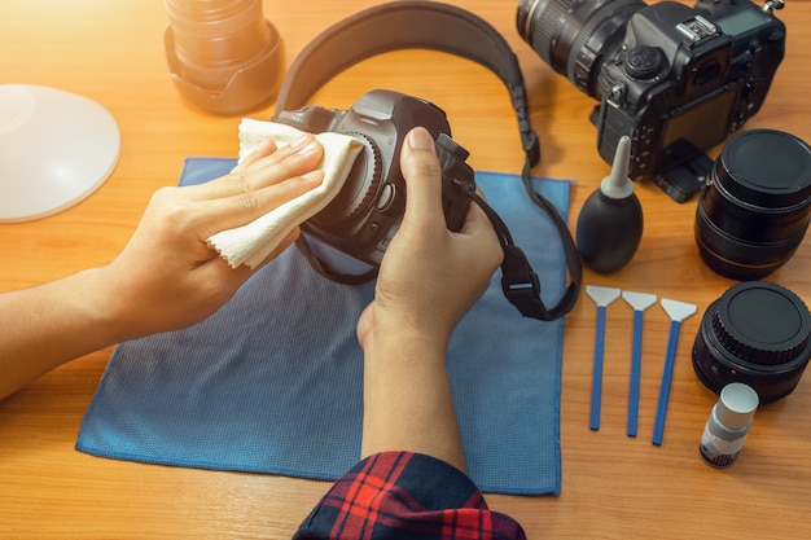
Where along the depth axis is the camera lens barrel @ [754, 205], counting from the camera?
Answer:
93.4 cm
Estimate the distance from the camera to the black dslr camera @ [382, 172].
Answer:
92.0 cm
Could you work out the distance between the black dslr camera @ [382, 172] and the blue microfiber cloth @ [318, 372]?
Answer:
15.0 cm
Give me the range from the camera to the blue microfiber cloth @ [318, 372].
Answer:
95.9 cm
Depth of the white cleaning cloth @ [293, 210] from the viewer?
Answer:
89.1 cm
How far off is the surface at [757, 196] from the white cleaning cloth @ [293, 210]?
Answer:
31.5 cm
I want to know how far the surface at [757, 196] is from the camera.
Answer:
92.8 cm
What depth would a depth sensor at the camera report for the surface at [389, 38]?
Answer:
116.1 cm
